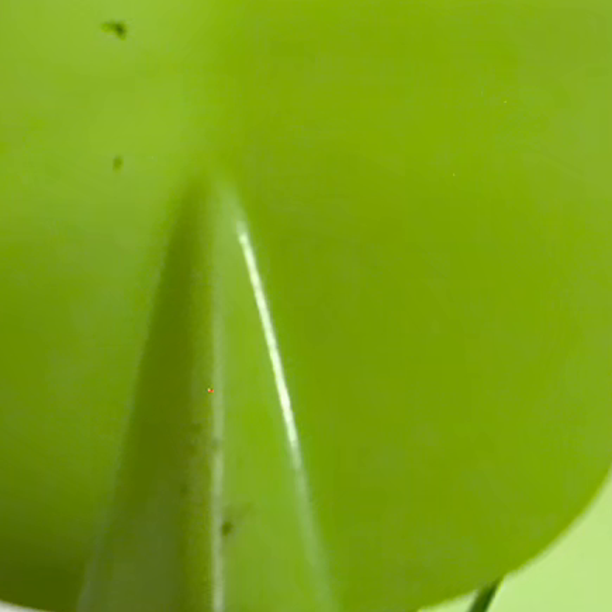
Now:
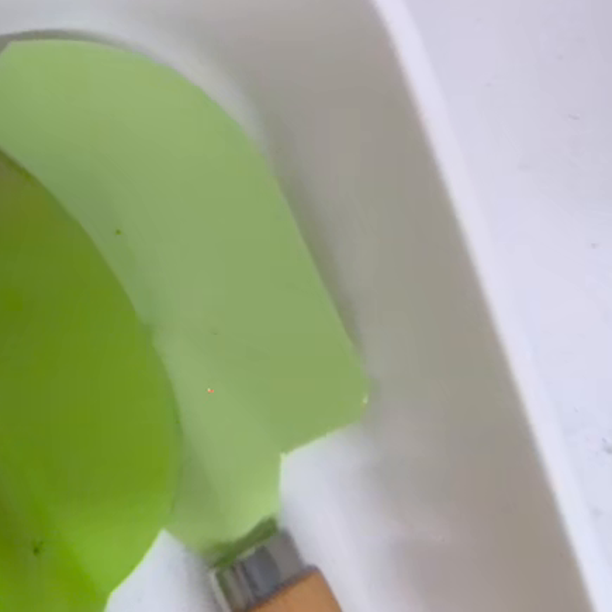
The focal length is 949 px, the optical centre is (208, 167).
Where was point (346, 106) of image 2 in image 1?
out of view
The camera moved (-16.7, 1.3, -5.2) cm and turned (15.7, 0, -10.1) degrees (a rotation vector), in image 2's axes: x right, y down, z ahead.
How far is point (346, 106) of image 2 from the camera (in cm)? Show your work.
In image 1: out of view, so can't triangulate
Depth by eye ≈ 17.6 cm
